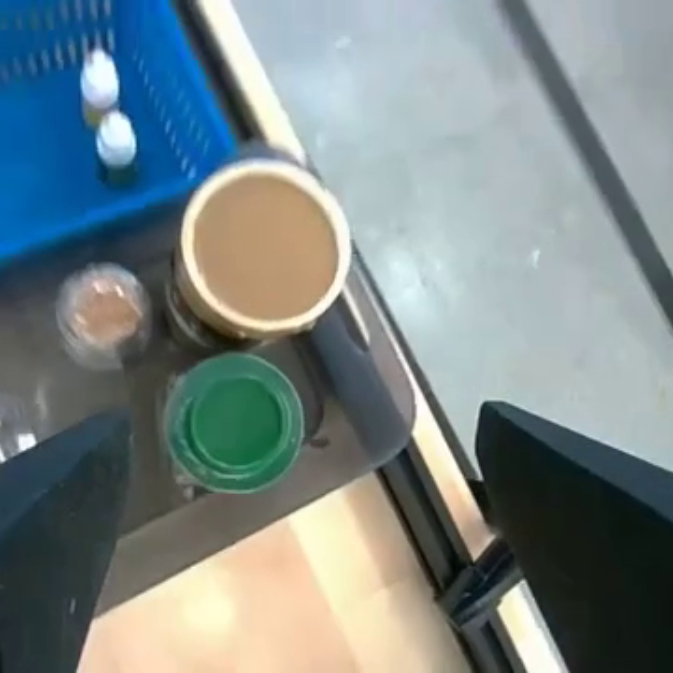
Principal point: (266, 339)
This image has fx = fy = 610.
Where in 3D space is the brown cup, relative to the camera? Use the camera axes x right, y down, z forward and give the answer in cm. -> (0.0, -3.1, 20.7)
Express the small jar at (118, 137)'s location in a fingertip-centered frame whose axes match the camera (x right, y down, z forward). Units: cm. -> (-7.7, -10.8, 16.8)
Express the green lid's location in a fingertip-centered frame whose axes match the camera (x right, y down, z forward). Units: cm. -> (-2.0, 0.6, 8.9)
